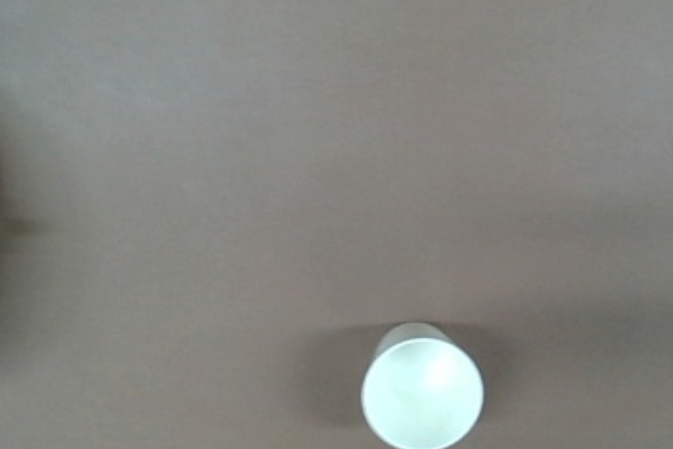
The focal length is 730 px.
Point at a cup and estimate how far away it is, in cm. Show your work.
Pixel: (423, 391)
Edge pixels: (361, 387), (484, 387)
Size in the image = 484 − 361 = 123 px
Actual size ≈ 8.0 cm
Depth = focal length × actual size / size in the image = 730 × 8.0 / 123 = 47.5 cm
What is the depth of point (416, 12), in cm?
52.4
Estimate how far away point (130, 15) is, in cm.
51.5
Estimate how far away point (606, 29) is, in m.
0.532
